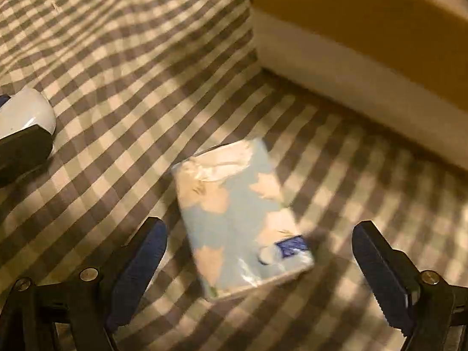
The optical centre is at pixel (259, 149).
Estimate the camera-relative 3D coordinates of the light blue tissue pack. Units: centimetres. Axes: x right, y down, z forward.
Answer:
(-0.6, 4.1, 11.1)
